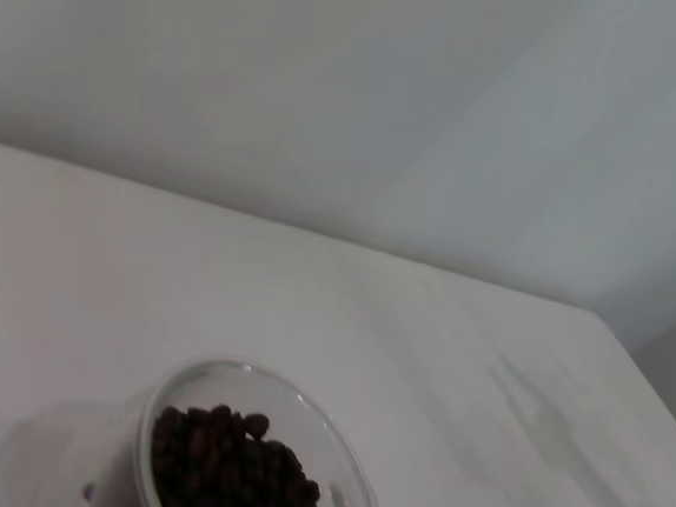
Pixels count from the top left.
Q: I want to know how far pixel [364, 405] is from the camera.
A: 41.9 centimetres
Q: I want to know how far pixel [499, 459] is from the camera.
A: 49.1 centimetres
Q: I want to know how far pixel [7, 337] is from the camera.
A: 28.0 centimetres
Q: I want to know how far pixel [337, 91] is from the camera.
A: 43.5 centimetres
